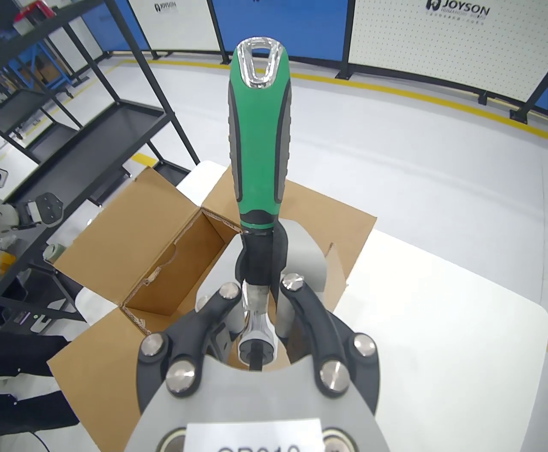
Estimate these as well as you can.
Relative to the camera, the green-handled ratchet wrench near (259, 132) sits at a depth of 8 cm.
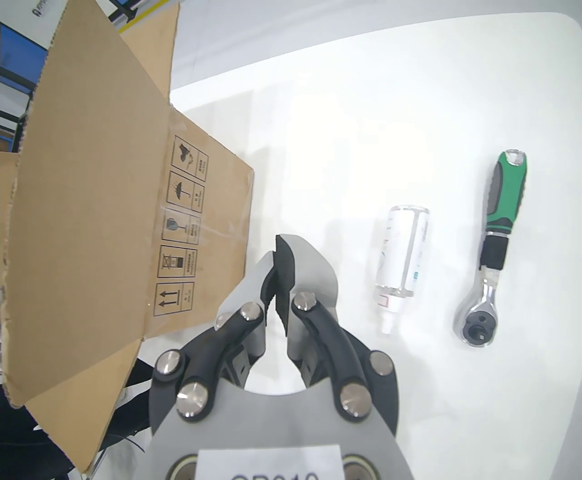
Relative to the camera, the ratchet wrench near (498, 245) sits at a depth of 20 cm.
